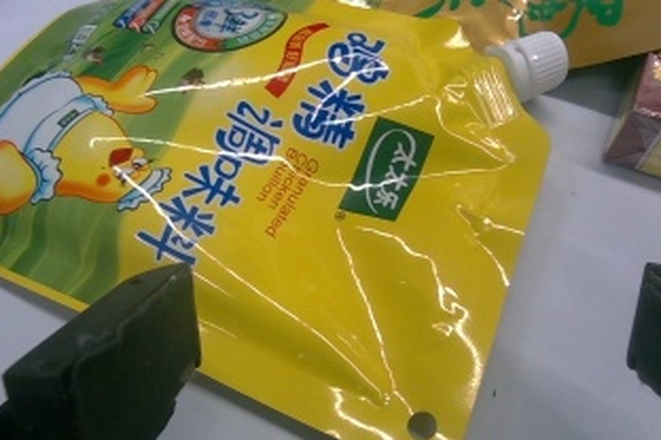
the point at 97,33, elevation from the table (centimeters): 1.7
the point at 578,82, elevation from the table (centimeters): 0.0
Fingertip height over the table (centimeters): 2.5
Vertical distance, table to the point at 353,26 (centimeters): 1.9
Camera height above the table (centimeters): 12.9
